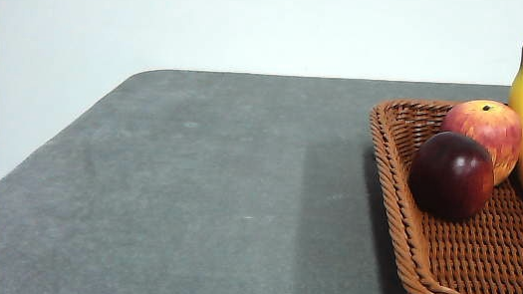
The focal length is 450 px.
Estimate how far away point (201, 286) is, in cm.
29.6
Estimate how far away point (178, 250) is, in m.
0.326
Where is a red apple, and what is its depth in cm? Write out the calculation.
Pixel: (486, 121)
Opposite edges: (461, 103), (516, 159)
Apparent span = sqrt((516 - 461)^2 + (159 - 103)^2) = 78 px
Actual span: about 6.5 cm
Depth = focal length * actual span / apparent span = 450 * 6.5 / 78 = 37.5 cm
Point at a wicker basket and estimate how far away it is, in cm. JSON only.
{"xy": [506, 293], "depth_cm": 29.2}
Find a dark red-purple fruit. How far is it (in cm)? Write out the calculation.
Pixel: (451, 178)
Opposite edges: (442, 217), (462, 135)
Apparent span = sqrt((462 - 442)^2 + (217 - 135)^2) = 84 px
Actual span: about 6.4 cm
Depth = focal length * actual span / apparent span = 450 * 6.4 / 84 = 34.3 cm
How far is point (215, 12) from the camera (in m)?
0.643
